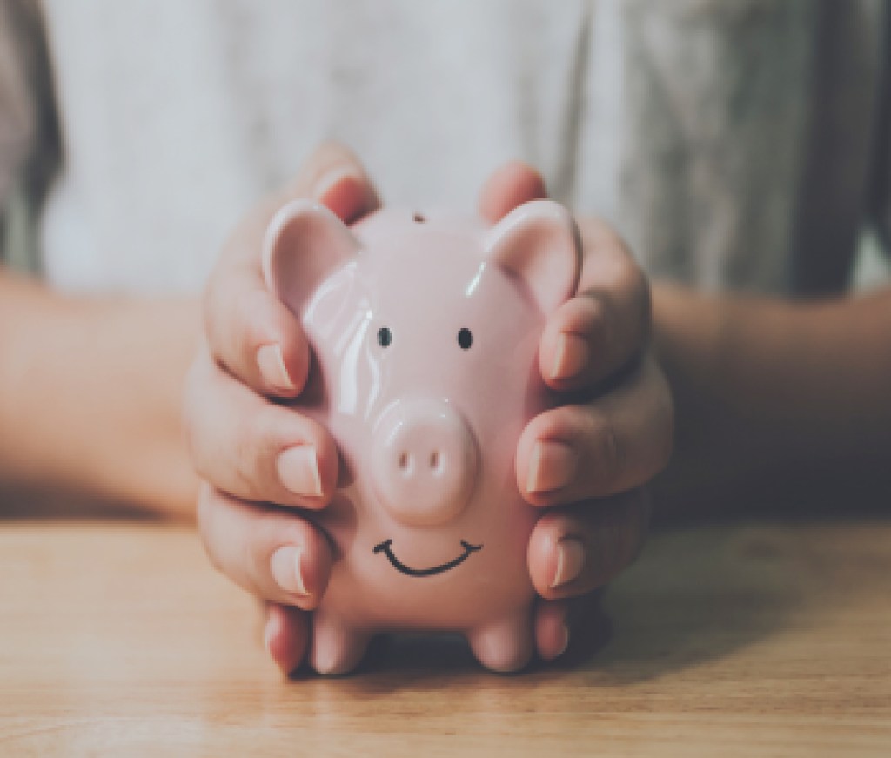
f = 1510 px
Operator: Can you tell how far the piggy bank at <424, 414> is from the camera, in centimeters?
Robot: 27.0
